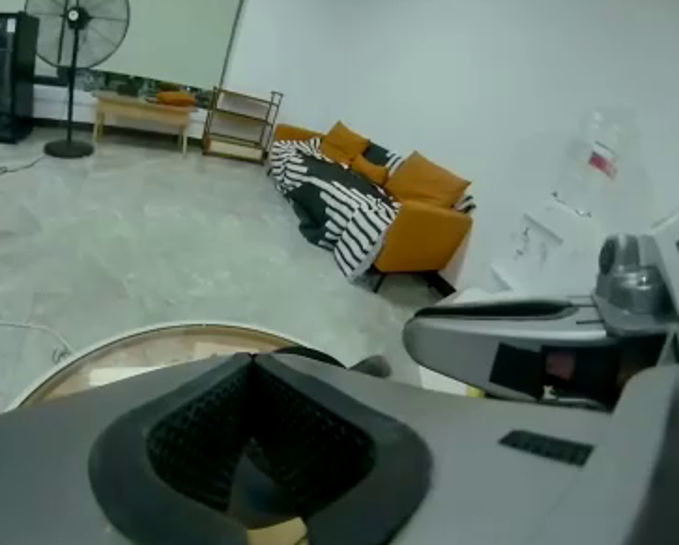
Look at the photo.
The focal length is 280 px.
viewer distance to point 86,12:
33.1 inches
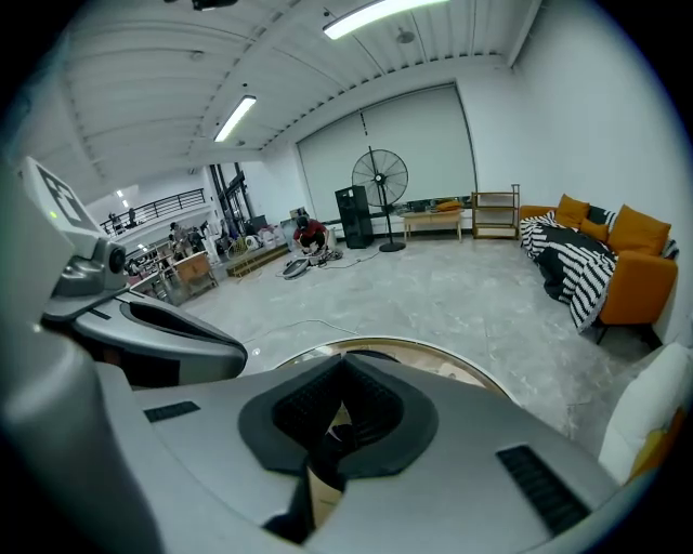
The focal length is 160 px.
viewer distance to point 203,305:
84.8 inches
